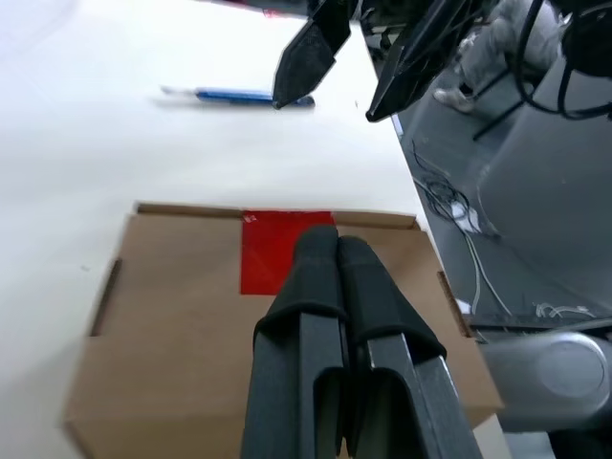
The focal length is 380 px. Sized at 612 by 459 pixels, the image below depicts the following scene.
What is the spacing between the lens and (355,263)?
0.078 metres

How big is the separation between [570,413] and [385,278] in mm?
376

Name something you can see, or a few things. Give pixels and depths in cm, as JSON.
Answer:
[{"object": "blue cutter", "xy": [244, 95], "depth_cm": 37.7}]

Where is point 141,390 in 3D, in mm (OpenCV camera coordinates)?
(-52, 51, 118)

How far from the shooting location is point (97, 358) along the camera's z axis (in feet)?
0.411

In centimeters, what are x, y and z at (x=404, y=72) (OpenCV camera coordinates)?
(4.6, -7.3, 17.1)

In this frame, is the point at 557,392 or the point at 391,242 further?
the point at 557,392

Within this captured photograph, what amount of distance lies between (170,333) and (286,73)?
0.493ft

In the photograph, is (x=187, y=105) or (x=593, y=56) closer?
(x=593, y=56)

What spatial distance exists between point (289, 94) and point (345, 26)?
1.99 inches

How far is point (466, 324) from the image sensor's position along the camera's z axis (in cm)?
16.2

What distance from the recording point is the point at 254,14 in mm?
576

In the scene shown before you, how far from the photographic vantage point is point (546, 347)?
1.211 feet

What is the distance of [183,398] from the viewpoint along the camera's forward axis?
0.384 ft

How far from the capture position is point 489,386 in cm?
14.1

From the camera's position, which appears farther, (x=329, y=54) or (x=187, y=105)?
(x=187, y=105)

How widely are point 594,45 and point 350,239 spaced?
10.49 inches

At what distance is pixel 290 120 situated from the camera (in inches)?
14.45
